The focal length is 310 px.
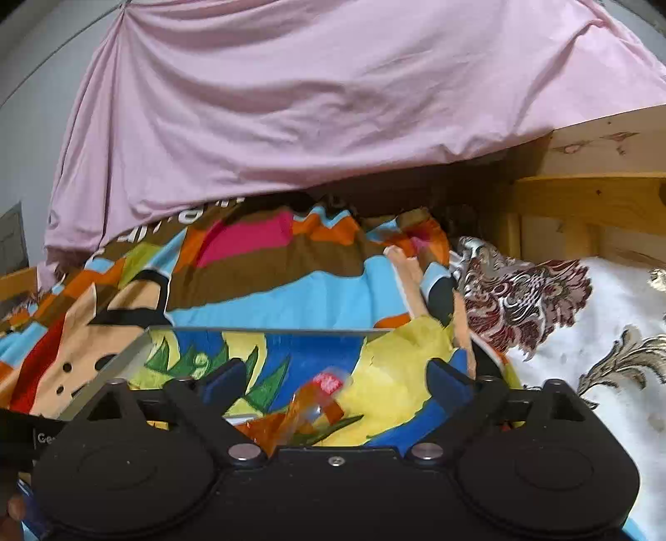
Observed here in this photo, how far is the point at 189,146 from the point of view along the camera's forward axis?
0.539 m

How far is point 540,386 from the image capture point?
0.177 m

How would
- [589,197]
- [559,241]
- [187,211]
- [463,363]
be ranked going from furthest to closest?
[187,211] > [559,241] > [589,197] > [463,363]

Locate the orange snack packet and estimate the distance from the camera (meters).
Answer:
(308, 412), 0.178 meters

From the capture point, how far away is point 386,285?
0.328 meters

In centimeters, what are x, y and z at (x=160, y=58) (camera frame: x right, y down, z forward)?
(-46.9, -60.8, 55.6)

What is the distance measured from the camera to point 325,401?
0.181 meters

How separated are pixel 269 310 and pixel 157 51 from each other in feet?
2.712

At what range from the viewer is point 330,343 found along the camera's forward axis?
0.281 m

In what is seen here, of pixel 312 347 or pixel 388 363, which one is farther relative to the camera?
pixel 312 347

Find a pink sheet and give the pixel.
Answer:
(333, 104)

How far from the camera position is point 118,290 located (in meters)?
0.385

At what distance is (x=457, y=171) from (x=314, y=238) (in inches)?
14.26

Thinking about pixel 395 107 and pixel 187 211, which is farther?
pixel 187 211

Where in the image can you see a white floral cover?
(603,333)

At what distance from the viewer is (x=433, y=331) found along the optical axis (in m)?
0.242

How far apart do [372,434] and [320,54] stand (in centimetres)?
53.9

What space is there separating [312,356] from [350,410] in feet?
0.229

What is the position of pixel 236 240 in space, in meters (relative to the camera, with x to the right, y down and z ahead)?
(-0.145, -0.067, 0.428)

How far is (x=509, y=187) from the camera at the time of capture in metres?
0.429
